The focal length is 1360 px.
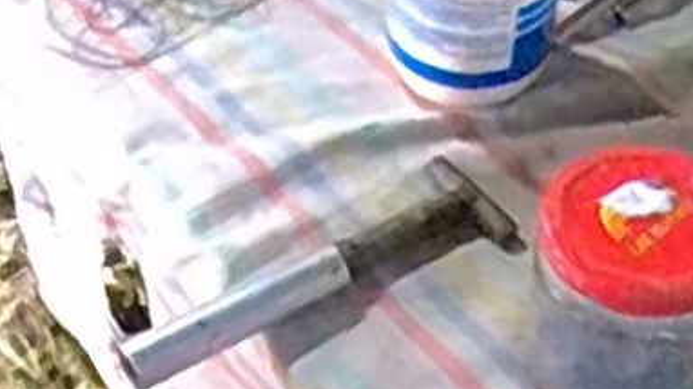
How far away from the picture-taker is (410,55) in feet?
1.880

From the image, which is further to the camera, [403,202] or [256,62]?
[256,62]

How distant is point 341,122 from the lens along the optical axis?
58.2 cm

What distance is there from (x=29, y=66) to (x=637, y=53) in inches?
11.40

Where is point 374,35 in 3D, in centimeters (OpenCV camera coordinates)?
(1.3, -7.2, 61.8)

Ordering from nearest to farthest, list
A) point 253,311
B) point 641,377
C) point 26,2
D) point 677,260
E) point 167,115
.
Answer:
point 677,260 < point 641,377 < point 253,311 < point 167,115 < point 26,2

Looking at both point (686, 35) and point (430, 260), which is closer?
point (430, 260)

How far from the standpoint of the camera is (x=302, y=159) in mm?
568

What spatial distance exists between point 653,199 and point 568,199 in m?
0.027

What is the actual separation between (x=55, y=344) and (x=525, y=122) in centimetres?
54.1

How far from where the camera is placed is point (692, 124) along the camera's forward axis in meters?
0.564

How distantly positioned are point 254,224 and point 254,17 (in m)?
0.134

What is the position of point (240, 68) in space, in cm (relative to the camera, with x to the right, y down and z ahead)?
(-4.8, -5.7, 61.6)

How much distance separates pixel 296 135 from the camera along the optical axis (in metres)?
0.579

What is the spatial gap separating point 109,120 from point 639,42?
240mm

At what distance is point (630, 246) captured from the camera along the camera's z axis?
16.27 inches

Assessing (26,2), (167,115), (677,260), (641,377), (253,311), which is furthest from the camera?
(26,2)

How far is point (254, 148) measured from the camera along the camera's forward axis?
0.576m

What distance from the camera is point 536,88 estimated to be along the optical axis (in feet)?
1.930

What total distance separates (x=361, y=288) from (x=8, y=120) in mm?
283

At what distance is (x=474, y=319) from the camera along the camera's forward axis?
51.0 centimetres

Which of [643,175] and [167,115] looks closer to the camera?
[643,175]

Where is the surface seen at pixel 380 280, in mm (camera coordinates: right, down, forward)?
(13, 33, 521)
